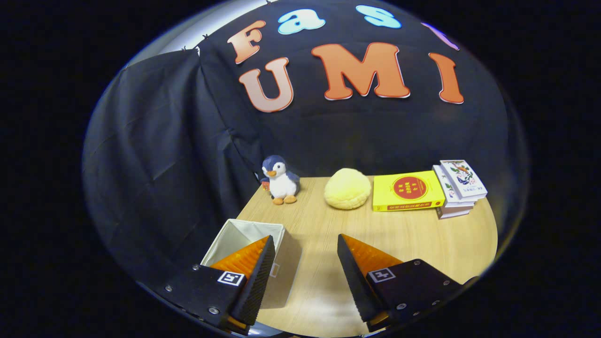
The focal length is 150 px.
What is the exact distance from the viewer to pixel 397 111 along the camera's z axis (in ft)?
1.645

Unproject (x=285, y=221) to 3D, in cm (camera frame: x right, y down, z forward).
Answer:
(-7.7, 20.5, 56.3)

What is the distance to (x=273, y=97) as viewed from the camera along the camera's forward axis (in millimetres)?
683

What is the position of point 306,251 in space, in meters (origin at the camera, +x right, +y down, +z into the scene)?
(0.003, 0.274, 0.426)

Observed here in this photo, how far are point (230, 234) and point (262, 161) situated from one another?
0.726 meters

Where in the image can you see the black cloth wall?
(159, 164)

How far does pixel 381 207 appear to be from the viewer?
0.469 m

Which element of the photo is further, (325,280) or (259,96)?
(259,96)

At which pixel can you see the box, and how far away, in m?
(239, 234), 0.428 m

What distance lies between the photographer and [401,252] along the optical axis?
1.067 feet

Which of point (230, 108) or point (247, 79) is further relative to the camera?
point (230, 108)

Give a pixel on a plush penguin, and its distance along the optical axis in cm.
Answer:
[280,180], 62.6 cm

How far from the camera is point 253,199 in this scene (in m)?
0.740

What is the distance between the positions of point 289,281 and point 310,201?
38.3 cm

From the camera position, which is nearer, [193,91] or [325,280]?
[325,280]

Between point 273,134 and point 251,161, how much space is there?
1.041ft

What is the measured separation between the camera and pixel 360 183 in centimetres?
49.8

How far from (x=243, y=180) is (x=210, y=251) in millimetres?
785

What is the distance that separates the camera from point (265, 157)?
3.344ft

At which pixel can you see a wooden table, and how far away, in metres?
(413, 234), 0.357 metres

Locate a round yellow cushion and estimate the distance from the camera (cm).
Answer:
(348, 188), 49.2 cm

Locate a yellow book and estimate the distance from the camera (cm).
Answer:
(407, 191), 45.7 cm

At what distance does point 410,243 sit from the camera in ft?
1.109
